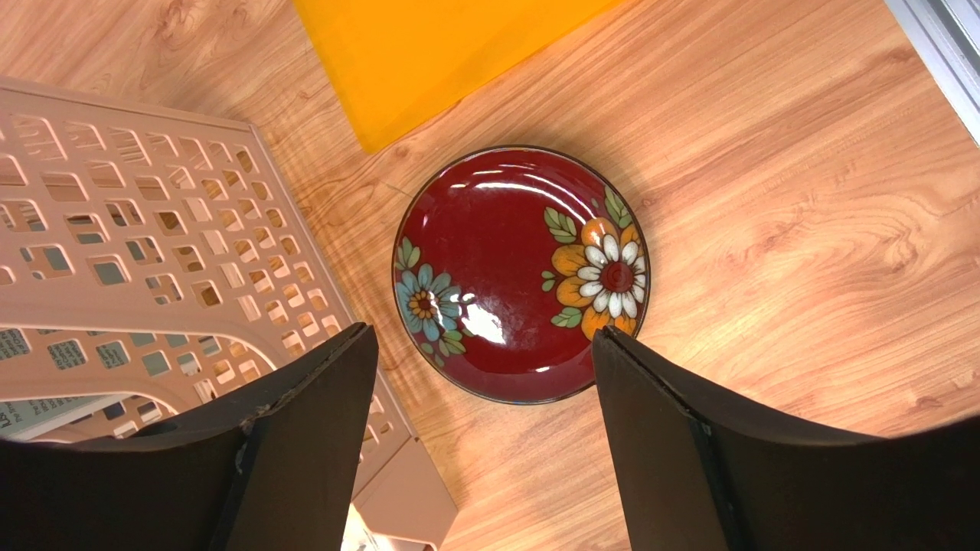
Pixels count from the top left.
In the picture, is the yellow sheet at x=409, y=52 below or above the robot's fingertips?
Above
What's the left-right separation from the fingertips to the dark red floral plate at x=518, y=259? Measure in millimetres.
Right 22mm
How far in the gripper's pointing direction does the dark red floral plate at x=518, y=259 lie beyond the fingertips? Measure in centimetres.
12.0cm
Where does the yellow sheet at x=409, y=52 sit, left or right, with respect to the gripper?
Left
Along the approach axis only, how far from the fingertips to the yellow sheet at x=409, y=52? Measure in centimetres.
22.8cm
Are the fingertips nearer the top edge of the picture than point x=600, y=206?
No
